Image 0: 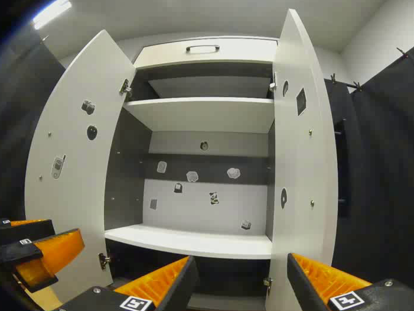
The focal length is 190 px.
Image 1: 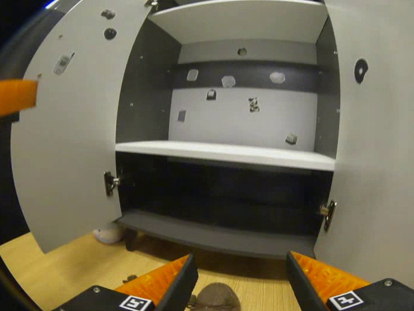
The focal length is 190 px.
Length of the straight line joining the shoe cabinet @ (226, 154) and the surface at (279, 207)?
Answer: 301 mm.
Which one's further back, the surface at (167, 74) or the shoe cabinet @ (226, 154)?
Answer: The surface at (167, 74).
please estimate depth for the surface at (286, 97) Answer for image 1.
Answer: 523 mm.
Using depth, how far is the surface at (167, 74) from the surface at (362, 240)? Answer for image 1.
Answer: 671 mm.
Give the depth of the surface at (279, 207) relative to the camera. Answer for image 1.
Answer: 487 mm.
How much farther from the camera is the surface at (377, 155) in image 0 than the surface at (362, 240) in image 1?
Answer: 539 mm.
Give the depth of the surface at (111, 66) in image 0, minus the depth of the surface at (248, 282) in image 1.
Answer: 97 mm.
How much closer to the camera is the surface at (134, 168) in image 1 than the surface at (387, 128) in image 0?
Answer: 149 mm.
